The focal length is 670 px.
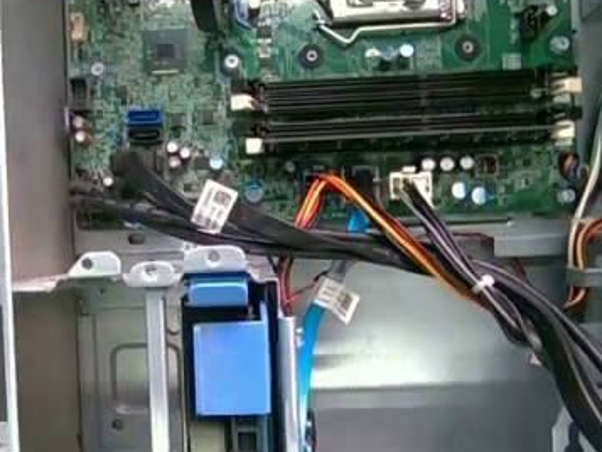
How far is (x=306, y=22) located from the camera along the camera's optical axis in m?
0.33

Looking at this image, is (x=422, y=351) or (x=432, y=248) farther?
(x=422, y=351)

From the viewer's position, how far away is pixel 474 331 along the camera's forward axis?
350 millimetres

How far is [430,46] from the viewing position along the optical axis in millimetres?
335

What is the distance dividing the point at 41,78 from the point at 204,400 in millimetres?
169

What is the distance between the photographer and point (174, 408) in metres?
0.19

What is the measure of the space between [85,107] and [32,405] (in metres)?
0.14

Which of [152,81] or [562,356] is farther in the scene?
[152,81]

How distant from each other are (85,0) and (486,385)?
279 mm

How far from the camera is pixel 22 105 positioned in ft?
0.82

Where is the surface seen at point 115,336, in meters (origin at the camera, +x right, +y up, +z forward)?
(-0.095, -0.057, 0.333)

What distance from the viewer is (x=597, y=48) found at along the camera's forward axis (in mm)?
352

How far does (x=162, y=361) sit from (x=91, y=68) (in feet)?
0.62

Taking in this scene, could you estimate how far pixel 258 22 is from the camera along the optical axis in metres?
0.33

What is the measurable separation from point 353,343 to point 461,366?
0.06m

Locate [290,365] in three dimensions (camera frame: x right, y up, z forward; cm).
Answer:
(-0.3, -4.1, 19.7)

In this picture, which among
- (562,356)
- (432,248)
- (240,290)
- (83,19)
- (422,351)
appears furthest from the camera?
(422,351)

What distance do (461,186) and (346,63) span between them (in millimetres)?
80

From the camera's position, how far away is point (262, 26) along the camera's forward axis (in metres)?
0.33

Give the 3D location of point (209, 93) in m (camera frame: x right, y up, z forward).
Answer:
(-0.045, 0.065, 0.326)

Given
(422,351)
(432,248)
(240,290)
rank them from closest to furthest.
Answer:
(240,290) → (432,248) → (422,351)

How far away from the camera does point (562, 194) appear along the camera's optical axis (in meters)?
0.34

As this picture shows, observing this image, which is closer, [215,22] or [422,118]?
[215,22]
